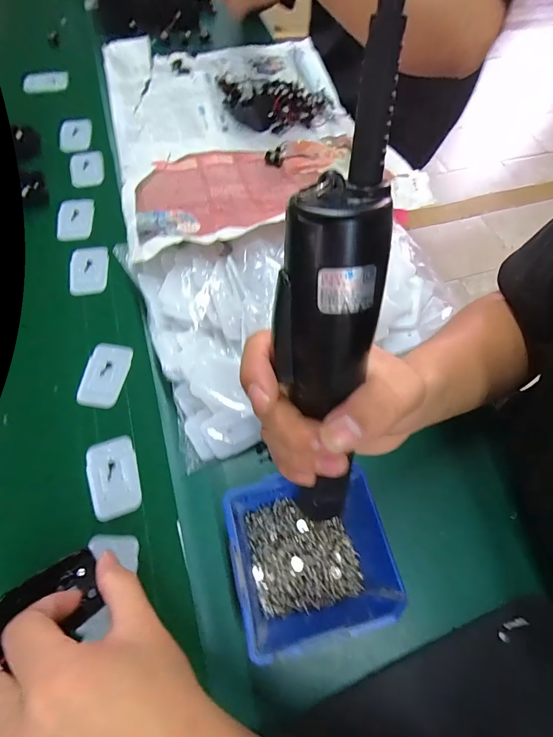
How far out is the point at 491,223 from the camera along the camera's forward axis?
5.105ft

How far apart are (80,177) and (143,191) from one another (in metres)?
0.11

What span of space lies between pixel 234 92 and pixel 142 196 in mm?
269

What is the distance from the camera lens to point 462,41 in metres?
0.45

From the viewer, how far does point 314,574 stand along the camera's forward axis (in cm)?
28.9

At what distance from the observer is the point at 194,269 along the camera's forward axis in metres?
0.38

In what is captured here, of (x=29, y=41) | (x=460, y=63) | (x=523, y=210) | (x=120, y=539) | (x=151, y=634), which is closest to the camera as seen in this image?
(x=151, y=634)

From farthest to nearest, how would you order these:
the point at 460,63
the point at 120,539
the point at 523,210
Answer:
the point at 523,210, the point at 460,63, the point at 120,539

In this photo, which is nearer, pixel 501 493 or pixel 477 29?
pixel 501 493

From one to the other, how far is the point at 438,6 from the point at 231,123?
12.19 inches

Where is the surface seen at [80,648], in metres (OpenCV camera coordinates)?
(-0.101, 0.144, 0.180)

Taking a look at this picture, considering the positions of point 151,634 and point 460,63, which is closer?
point 151,634

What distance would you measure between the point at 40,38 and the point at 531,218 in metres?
1.81

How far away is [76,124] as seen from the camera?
0.55 meters

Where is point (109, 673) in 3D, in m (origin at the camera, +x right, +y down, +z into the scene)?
(-0.082, 0.150, 0.173)

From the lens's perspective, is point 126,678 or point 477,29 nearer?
point 126,678

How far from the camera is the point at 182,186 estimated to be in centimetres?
50.2

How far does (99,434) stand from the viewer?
363mm

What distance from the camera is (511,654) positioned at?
0.931 feet

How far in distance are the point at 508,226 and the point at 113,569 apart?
188.1 centimetres

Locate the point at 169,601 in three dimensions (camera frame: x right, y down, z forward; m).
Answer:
(-0.092, 0.202, 0.303)

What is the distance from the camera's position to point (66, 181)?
0.52 meters

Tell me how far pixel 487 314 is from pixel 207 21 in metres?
0.78
